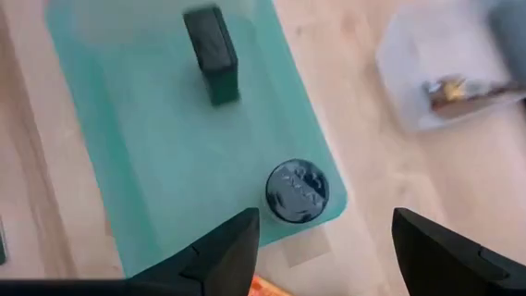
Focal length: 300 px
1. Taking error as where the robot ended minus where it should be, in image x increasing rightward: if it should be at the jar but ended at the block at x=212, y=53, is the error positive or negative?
negative
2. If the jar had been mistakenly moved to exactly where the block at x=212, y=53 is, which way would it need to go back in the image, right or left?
right
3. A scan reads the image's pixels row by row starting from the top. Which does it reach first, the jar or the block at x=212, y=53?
the block
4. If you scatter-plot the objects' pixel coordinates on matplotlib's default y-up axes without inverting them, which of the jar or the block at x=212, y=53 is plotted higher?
the jar
